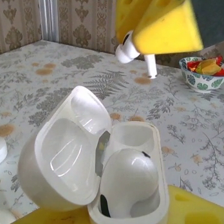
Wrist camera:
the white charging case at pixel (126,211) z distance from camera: 2.5 in
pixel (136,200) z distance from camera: 2.5 in
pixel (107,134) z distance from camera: 3.6 in
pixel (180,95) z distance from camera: 21.5 in
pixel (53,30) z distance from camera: 33.7 in
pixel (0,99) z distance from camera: 19.4 in
